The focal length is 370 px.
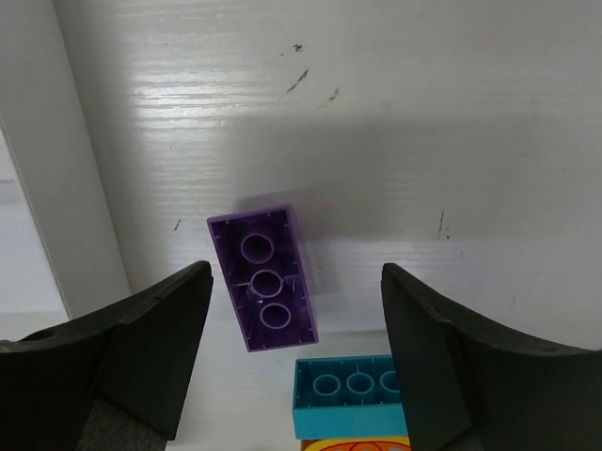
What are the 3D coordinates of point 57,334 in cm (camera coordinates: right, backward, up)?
(-5.3, -7.6, -2.3)

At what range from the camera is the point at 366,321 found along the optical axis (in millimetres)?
181

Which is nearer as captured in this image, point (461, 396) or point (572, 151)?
point (461, 396)

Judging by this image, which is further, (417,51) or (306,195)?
(306,195)

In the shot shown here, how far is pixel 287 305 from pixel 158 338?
0.201 ft

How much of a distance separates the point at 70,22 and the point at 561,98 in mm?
186

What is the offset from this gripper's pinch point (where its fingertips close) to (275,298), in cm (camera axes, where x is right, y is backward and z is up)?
(-0.8, -0.4, -1.2)

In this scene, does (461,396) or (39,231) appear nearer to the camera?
(461,396)

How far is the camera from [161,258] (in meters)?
0.17

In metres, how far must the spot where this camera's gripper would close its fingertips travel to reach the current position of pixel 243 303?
0.03

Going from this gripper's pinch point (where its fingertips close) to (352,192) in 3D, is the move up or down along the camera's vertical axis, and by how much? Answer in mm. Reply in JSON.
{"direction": "up", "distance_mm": 32}

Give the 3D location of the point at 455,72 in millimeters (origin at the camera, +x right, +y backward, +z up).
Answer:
(55, -138, 56)

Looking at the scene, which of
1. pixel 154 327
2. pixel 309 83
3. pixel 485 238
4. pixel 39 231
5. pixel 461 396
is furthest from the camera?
pixel 485 238

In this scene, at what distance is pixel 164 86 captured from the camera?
0.462ft

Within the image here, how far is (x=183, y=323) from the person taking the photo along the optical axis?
11.8 centimetres

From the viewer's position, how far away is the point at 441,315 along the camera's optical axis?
0.09 m

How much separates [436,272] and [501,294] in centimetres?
3.5

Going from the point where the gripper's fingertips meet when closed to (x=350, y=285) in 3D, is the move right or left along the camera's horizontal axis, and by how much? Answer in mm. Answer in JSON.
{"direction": "right", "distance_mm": 25}

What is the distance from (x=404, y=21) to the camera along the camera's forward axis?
5.17 inches

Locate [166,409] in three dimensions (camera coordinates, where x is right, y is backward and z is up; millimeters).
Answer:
(-41, -104, -53)

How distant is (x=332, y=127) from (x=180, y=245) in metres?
0.09

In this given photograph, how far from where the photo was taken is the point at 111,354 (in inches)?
3.00

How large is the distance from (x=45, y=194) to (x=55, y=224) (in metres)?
0.01

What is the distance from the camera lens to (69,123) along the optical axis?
135 millimetres

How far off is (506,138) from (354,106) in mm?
63

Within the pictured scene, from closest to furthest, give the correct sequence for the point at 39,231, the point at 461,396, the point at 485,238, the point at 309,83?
the point at 461,396 < the point at 39,231 < the point at 309,83 < the point at 485,238

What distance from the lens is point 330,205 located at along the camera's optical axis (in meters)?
0.16
